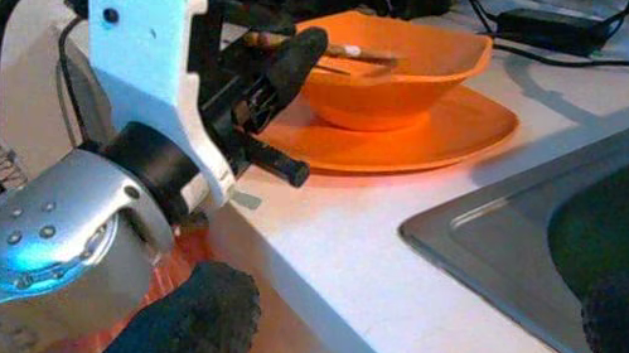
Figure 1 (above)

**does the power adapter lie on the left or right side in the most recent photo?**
Right

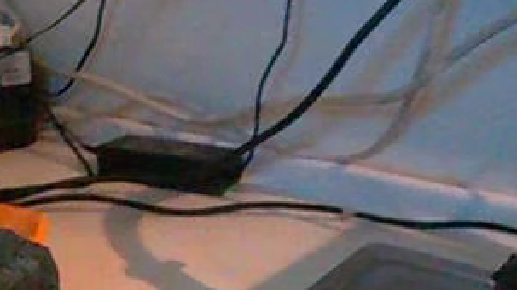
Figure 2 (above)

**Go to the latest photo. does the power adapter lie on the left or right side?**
Left

